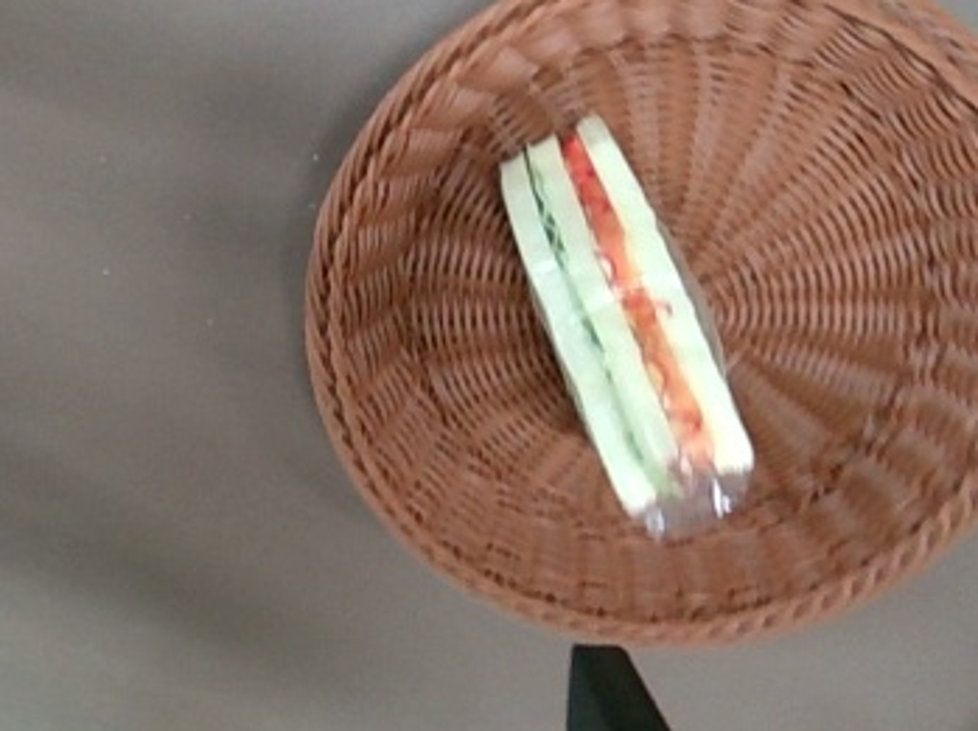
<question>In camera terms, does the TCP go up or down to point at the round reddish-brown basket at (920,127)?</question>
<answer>Go up to aim at the round reddish-brown basket.</answer>
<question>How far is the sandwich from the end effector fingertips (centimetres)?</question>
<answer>The fingertips are 26cm from the sandwich.</answer>
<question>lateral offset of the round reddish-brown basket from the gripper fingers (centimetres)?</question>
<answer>Roughly 24cm to the right.</answer>
